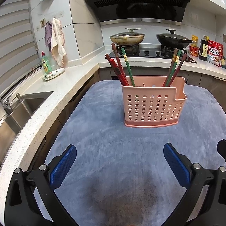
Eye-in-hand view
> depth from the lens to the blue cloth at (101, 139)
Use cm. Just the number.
32
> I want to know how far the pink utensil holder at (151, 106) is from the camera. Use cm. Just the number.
27
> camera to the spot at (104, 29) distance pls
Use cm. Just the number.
97
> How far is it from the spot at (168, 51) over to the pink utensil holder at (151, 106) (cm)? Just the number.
83
